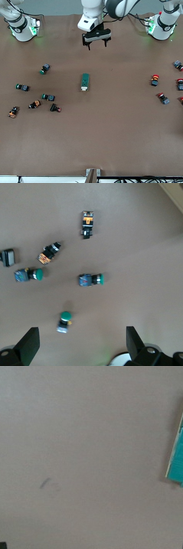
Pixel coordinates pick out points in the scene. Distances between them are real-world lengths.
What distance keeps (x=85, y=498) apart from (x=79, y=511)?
20 millimetres

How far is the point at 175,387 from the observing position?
15.70 inches

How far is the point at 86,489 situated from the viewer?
1.350 ft

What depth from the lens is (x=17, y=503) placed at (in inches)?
16.71

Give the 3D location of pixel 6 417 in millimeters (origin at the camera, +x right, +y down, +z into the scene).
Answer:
(-120, -57, 431)

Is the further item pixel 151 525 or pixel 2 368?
pixel 2 368

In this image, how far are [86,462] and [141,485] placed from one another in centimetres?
8.1

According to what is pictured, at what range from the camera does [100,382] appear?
0.41m

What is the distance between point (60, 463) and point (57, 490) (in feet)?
0.12

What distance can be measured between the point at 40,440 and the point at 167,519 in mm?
205

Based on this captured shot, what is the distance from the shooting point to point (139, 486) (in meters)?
0.40

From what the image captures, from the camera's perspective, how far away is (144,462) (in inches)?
15.82

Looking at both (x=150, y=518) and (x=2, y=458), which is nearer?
(x=150, y=518)

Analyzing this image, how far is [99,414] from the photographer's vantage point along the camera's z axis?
0.41m

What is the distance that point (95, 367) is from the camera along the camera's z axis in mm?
416

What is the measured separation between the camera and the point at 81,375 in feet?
1.37

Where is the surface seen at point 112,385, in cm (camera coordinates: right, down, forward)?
(2.9, -10.1, 41.1)

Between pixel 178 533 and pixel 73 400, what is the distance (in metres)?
0.23

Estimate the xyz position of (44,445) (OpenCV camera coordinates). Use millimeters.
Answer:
(-66, -16, 422)

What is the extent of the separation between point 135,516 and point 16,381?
0.836 feet

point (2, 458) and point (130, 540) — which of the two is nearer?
point (130, 540)
